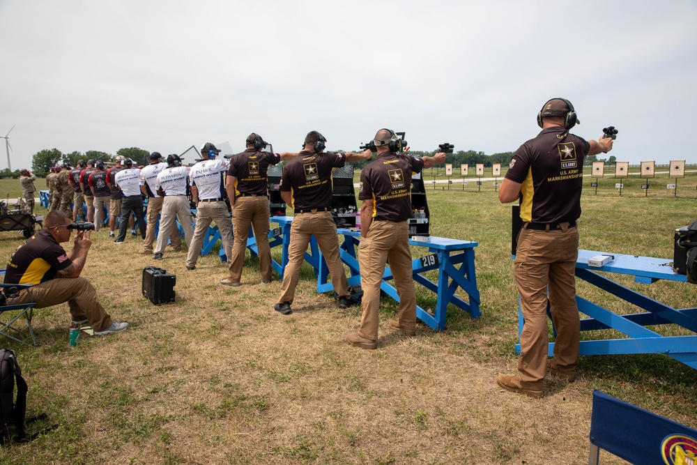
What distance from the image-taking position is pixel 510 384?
12.2 ft

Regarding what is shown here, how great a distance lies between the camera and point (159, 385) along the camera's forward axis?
155 inches

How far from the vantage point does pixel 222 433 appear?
3199 mm

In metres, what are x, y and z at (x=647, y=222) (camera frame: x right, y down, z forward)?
(8.98, -0.31, 13.86)

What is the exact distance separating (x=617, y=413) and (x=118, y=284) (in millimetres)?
7381

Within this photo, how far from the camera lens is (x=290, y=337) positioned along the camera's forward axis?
501cm

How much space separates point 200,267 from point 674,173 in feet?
113

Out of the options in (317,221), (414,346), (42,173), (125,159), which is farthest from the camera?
(42,173)

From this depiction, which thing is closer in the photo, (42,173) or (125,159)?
(125,159)

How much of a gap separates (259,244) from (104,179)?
25.8 ft

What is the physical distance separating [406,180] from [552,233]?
1609mm

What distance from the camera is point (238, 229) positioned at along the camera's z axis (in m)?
7.13

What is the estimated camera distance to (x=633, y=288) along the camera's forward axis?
6.73 meters

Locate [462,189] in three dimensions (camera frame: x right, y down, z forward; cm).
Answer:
(878, -327, 3556)

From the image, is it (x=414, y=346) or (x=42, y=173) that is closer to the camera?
(x=414, y=346)

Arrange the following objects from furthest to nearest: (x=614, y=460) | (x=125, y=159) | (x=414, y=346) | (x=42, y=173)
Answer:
(x=42, y=173), (x=125, y=159), (x=414, y=346), (x=614, y=460)

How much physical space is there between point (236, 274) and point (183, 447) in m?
4.35

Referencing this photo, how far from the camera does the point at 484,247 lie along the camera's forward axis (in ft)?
32.6

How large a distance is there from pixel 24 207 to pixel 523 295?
1418 centimetres

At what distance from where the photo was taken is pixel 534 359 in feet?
11.9

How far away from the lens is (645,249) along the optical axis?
9438 millimetres

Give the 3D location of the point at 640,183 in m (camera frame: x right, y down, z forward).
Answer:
(22.68, -3.85, 35.91)
